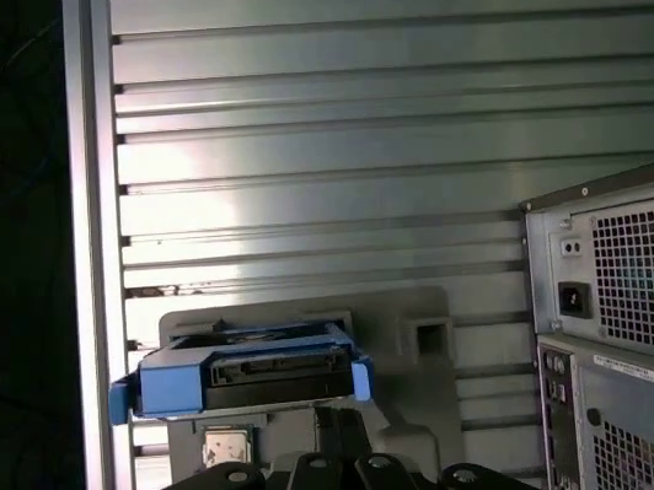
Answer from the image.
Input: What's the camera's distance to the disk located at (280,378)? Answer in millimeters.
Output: Somewhere near 216 millimeters.
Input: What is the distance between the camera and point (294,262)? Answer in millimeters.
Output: Point (294,262) sits about 374 millimeters away.
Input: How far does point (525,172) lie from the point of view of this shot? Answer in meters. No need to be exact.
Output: Depth: 0.39 meters.
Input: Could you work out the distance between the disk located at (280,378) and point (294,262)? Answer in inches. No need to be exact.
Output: That's roughly 7 inches.
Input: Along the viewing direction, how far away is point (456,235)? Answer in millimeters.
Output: 383 millimeters.
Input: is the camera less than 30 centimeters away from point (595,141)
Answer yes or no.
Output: no
